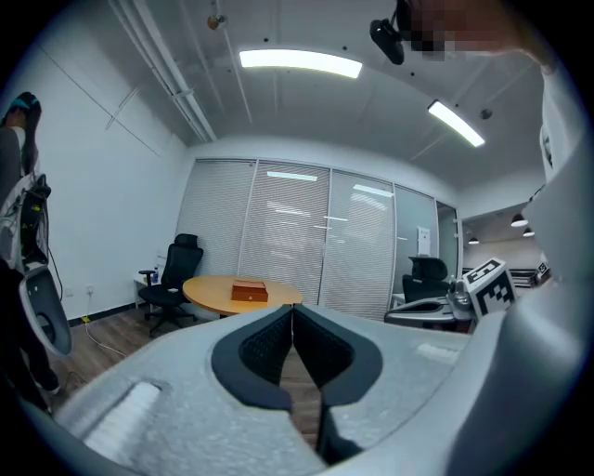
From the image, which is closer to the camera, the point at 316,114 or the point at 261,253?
the point at 261,253

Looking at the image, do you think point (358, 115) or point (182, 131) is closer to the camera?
point (182, 131)

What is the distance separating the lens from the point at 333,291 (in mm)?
1759

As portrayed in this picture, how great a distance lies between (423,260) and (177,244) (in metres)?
2.64

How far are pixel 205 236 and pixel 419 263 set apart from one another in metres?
2.37

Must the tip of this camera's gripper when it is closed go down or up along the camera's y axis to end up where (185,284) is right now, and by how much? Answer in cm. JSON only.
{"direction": "down", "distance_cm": 31.6}

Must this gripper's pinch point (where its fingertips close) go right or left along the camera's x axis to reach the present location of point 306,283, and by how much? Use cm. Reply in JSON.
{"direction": "right", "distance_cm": 13.7}

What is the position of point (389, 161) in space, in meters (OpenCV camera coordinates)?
(1.636, -1.315, 2.008)

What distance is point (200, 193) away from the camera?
182.4cm

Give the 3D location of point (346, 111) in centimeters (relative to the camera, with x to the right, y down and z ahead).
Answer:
(94.6, -232.7, 199.8)

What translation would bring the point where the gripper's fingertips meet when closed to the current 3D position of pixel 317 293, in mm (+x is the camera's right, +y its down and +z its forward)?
(284, 692, 1643)

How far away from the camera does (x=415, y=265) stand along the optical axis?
33.57 inches

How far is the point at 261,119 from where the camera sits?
196.7cm

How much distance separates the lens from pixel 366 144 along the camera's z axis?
2.01 m

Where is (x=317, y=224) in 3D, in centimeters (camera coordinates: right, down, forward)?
(29.7, -16.1, 184.6)

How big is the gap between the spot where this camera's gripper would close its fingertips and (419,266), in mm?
1153

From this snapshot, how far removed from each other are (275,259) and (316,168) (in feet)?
4.69

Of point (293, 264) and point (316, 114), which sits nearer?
point (293, 264)

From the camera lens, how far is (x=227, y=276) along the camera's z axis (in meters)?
1.44

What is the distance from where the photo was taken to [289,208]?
1.85 metres

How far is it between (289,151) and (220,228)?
1.52 m

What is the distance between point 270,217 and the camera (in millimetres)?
1827

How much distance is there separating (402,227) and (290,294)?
1987 mm

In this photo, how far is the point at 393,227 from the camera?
1.90 metres

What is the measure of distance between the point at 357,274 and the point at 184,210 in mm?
2707
